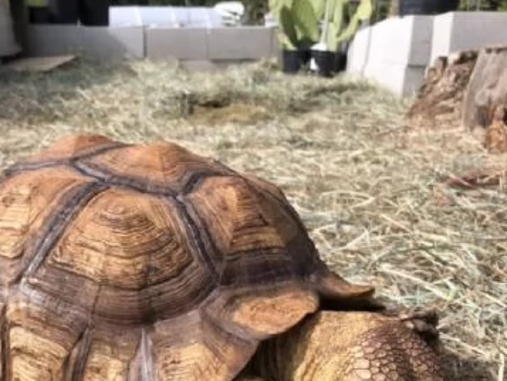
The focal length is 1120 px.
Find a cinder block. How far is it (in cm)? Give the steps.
Location: (85, 41)
Edge pixels: (29, 39), (142, 43)
Span in the image = √((142 − 29)² + (43 − 39)²) = 113 px
Actual span ≈ 42.9 cm
Distance = focal length × actual span ÷ span in the image = 1120 × 42.9 ÷ 113 = 425.2 cm
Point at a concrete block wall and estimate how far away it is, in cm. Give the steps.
Location: (155, 41)
Edge pixels: (30, 41), (277, 47)
Span in the image = √((277 − 30)² + (47 − 41)²) = 247 px
Actual span ≈ 92.9 cm
Distance = focal length × actual span ÷ span in the image = 1120 × 92.9 ÷ 247 = 421.2 cm
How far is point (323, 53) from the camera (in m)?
3.785
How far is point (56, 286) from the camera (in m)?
1.474
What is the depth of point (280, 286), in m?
1.481
